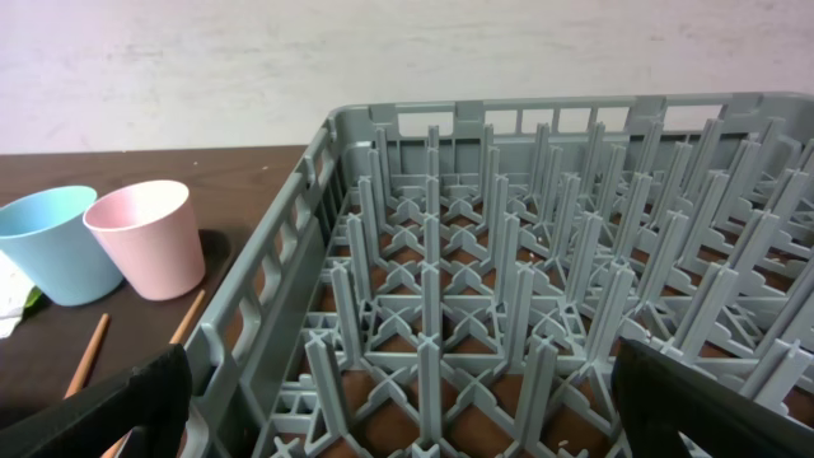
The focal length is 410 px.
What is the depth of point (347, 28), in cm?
53.2
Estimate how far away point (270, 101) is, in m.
0.589
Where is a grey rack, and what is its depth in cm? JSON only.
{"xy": [532, 228], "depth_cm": 38.4}
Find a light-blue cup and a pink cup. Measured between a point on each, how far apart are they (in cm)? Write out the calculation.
Light-blue cup: pixel (48, 243), depth ~ 30.7 cm
Pink cup: pixel (157, 256), depth ~ 32.1 cm
Gap across the image ~ 7.4 cm
Depth gap = 32.1 - 30.7 = 1.4 cm
Total distance = sqrt(gap across the image**2 + depth gap**2) = sqrt(7.4**2 + 1.4**2) = 7.5 cm
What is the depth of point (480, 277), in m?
0.329
